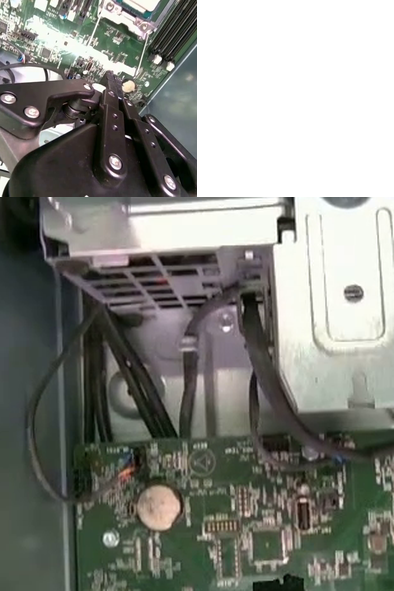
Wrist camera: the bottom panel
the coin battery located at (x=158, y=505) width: 20 mm
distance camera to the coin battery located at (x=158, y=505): 228 mm
